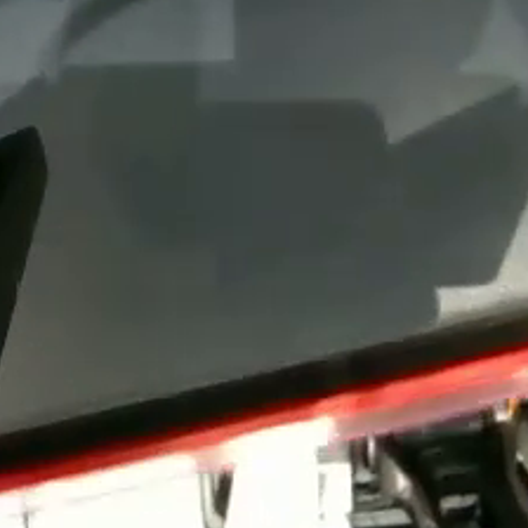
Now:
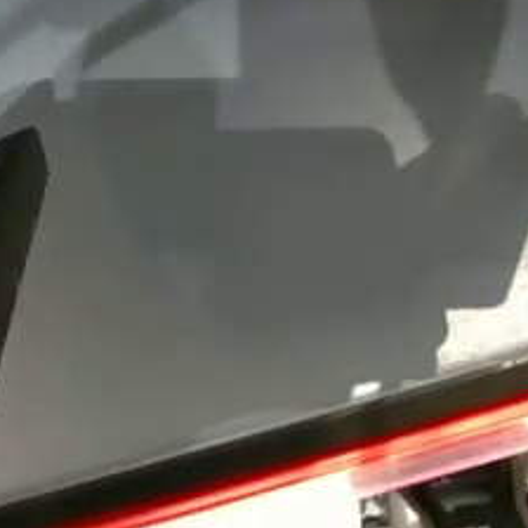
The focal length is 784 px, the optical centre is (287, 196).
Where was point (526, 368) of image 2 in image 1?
out of view
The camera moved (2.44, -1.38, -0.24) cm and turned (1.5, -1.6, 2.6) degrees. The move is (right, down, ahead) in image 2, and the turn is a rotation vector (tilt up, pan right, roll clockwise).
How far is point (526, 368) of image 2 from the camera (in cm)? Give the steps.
Match in image 1: out of view, so can't triangulate
Depth by eye ≈ 17.0 cm
